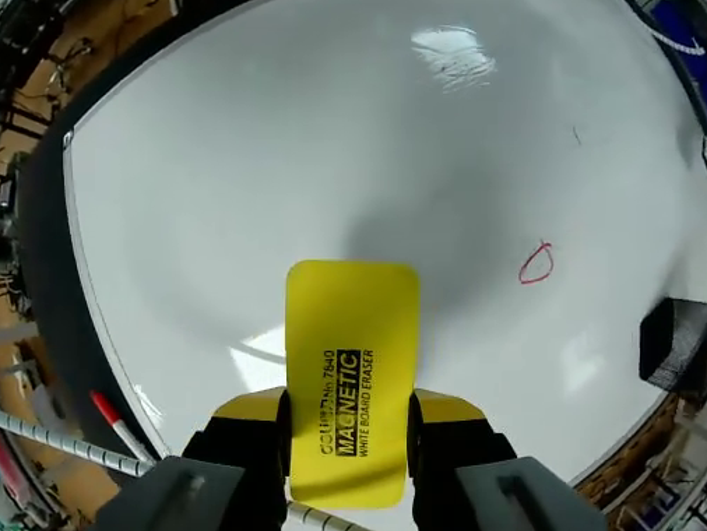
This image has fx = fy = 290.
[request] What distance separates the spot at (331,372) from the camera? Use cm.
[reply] 9.2
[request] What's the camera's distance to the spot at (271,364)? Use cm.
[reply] 18.6
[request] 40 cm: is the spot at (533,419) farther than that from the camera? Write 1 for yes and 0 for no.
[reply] 0
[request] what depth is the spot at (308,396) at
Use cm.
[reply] 9.1
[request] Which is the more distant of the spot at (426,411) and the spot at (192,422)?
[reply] spot at (192,422)
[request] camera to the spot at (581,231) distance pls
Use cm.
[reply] 18.1
